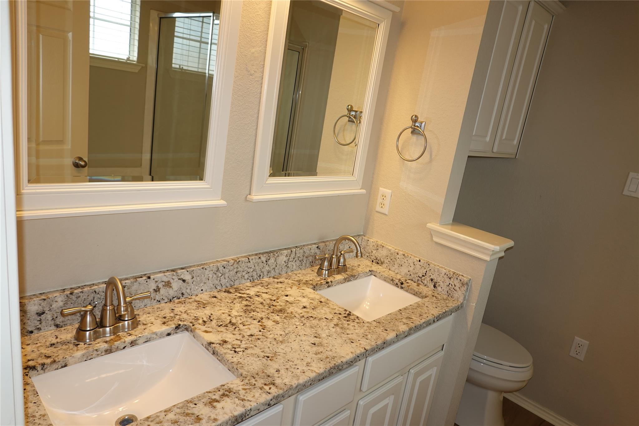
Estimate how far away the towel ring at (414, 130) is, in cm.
182.9
